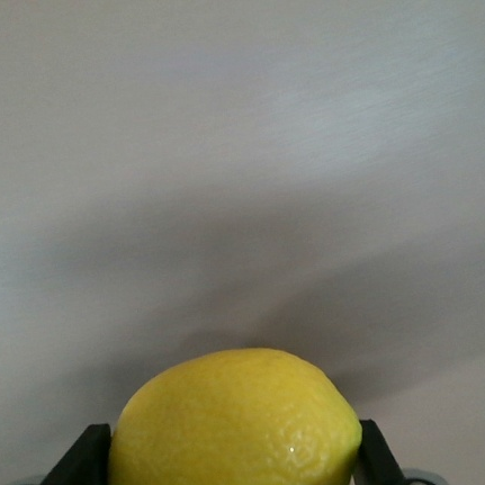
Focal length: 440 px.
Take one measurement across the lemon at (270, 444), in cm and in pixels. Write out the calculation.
True span: about 7.6 cm
Edge pixels: (111, 444), (359, 444)
Span in pixels = 359 - 111 = 248 px
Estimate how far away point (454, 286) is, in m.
0.190
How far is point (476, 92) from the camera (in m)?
0.174
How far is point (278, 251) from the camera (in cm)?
19.1
